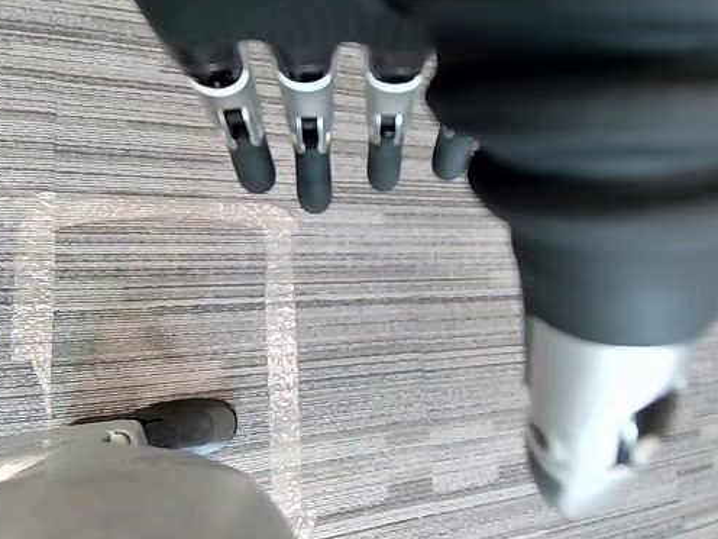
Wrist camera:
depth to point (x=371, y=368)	60.8 cm
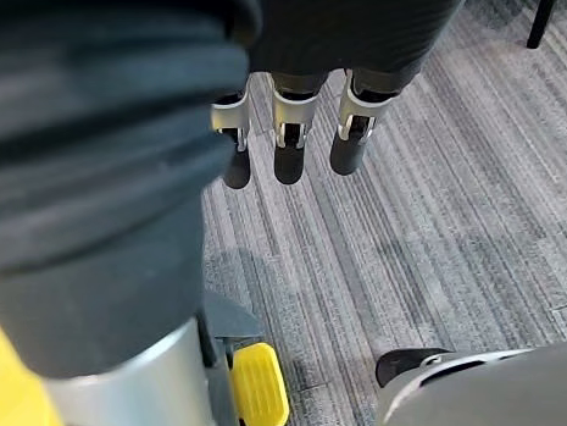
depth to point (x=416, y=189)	60.3 cm
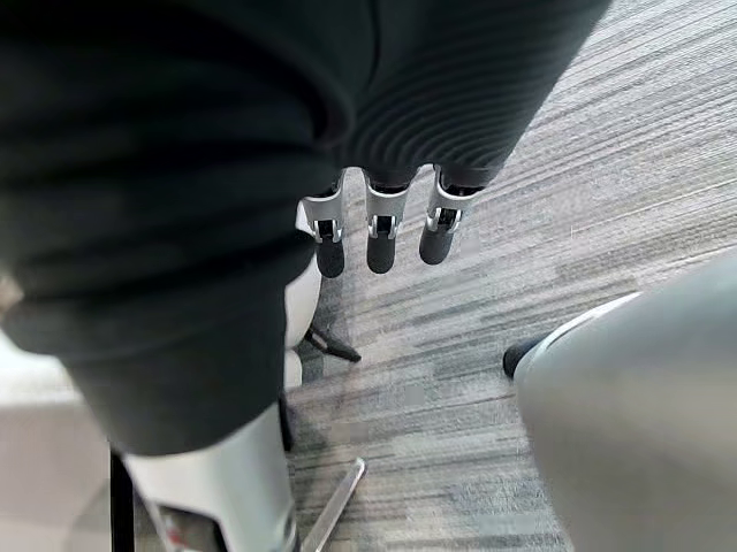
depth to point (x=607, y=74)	54.1 cm
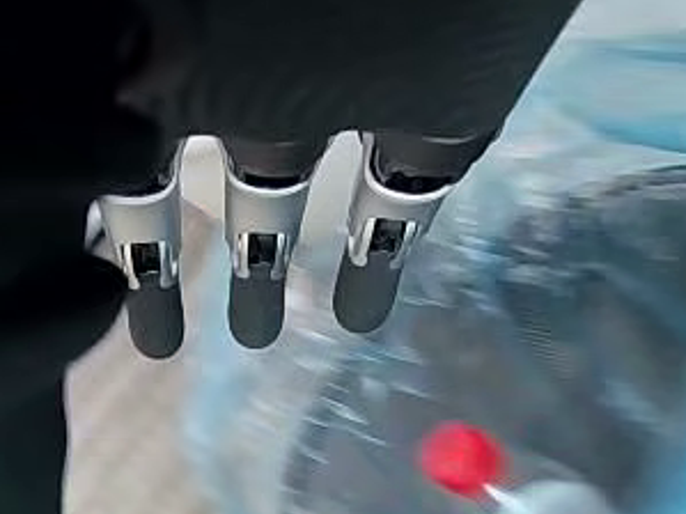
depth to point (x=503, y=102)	7.8 cm
